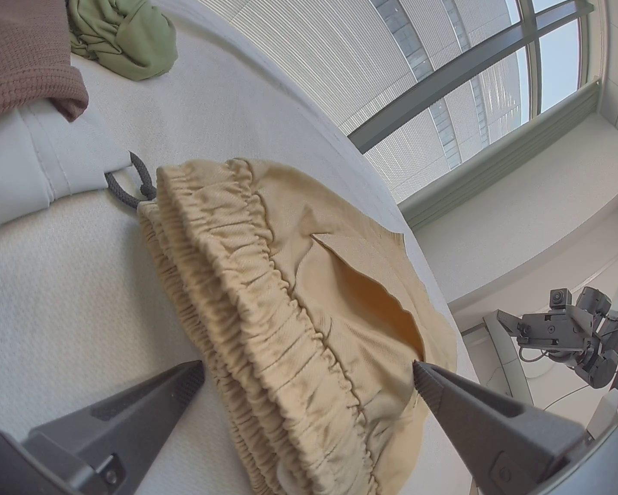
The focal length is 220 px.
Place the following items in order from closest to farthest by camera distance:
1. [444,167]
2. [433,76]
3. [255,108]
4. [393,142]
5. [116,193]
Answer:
[116,193] → [255,108] → [433,76] → [393,142] → [444,167]

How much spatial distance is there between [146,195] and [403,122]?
1.557 meters

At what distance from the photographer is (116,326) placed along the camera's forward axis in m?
0.055

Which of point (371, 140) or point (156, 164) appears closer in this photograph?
point (156, 164)

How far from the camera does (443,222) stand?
190.7 cm

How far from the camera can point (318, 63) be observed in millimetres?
944

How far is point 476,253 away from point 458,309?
28.08 inches

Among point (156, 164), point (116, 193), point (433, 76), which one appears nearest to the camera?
point (116, 193)

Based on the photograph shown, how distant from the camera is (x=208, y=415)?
0.206 ft

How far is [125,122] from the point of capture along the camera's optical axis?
0.298ft

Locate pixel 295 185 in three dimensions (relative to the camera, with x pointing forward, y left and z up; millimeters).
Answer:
(112, 7, 31)

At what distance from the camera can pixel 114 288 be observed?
0.196ft

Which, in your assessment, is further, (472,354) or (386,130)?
(472,354)

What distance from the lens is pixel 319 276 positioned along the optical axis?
0.100m

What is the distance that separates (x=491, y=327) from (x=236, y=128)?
2591 mm

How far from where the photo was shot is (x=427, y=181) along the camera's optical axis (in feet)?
5.956

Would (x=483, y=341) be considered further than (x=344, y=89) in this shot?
Yes

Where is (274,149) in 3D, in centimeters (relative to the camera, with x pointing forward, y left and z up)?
(22.3, 3.5, 10.3)

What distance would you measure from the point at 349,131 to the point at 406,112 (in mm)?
380

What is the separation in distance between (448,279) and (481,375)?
126.7 cm

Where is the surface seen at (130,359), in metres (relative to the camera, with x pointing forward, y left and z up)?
(0.053, 0.055, -0.034)

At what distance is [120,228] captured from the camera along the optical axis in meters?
0.071

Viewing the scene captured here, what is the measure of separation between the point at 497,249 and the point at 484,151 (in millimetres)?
813
